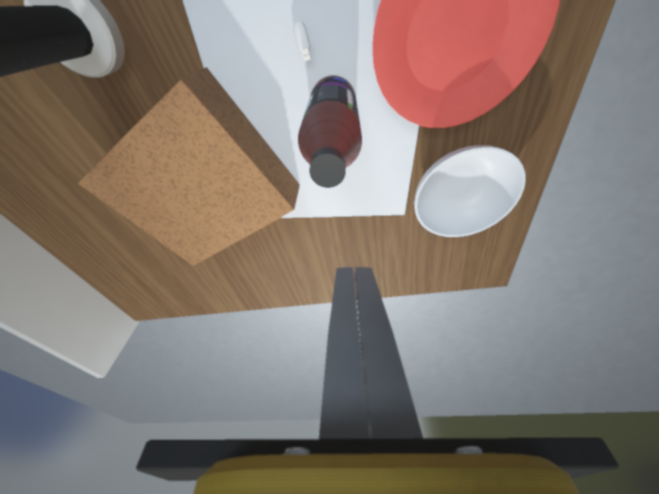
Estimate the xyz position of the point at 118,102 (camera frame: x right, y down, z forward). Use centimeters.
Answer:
(-29.4, -20.2, 37.3)

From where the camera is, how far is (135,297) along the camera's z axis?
0.690 metres

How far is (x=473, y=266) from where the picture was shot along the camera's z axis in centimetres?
57.0

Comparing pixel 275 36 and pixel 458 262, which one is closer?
pixel 275 36

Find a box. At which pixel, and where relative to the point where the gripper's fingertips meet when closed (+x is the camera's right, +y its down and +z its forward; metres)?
[195, 172], offset (-0.191, -0.111, 0.240)

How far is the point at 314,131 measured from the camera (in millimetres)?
233

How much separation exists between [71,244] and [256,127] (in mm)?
504

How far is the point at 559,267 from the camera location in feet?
5.610

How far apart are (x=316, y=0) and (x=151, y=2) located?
186 millimetres

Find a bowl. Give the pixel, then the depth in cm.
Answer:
(469, 190), 44.3 cm

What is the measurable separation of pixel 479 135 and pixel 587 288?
2.185 m

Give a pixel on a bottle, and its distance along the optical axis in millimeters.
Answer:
[331, 131], 228 millimeters

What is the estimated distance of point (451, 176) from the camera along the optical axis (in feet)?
1.401

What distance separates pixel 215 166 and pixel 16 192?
1.425 ft

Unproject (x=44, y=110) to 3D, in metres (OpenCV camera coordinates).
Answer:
(-0.410, -0.196, 0.384)

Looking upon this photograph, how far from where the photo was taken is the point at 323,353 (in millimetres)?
2626

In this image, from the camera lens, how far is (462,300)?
197.5 centimetres

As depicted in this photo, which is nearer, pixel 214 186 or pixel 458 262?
pixel 214 186

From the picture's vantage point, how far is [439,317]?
2139 mm

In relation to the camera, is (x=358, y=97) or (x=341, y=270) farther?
(x=358, y=97)

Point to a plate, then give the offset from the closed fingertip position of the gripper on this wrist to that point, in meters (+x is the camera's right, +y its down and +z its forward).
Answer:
(455,55), offset (0.141, -0.241, 0.203)
